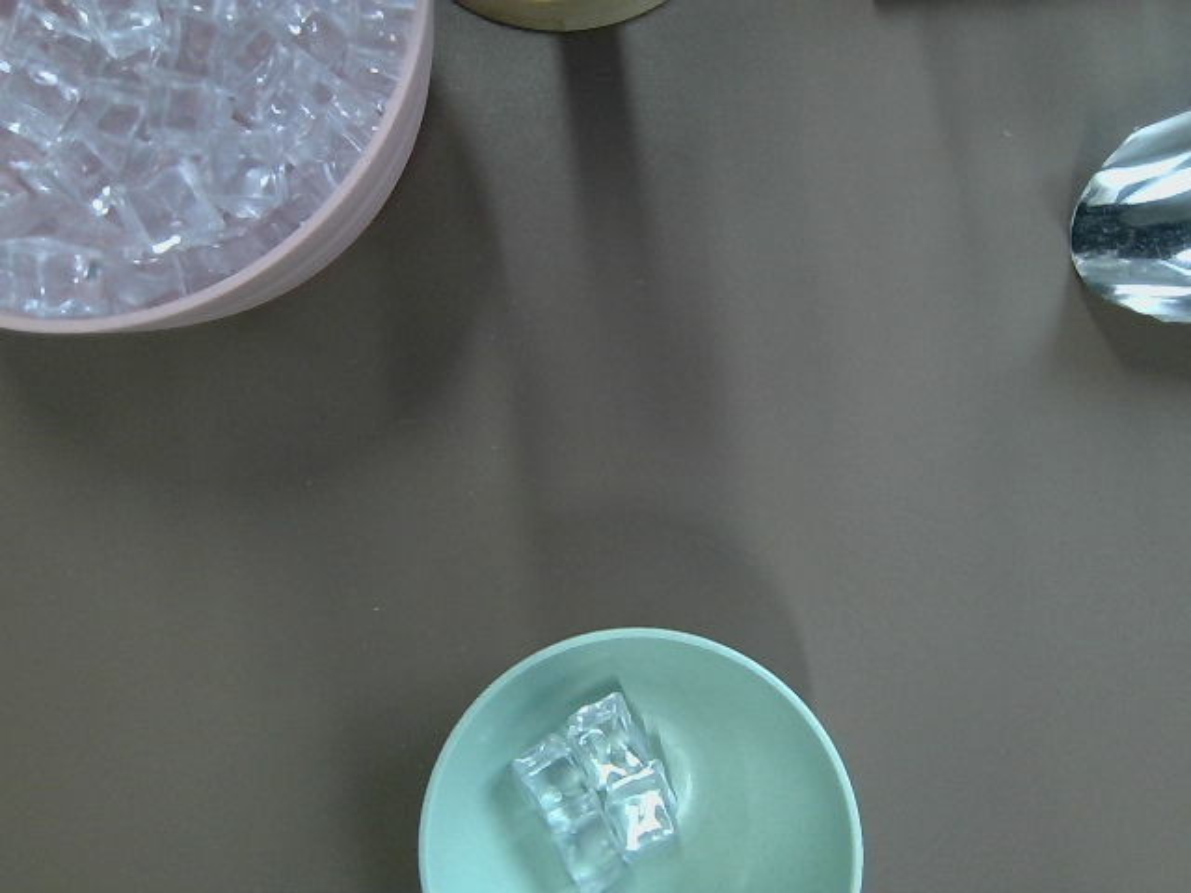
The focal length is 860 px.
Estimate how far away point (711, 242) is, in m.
0.326
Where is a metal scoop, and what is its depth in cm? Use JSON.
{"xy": [1141, 196], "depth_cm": 30.8}
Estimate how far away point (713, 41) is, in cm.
33.0
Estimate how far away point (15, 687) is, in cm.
32.9
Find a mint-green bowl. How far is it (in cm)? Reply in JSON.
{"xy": [745, 745], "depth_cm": 30.8}
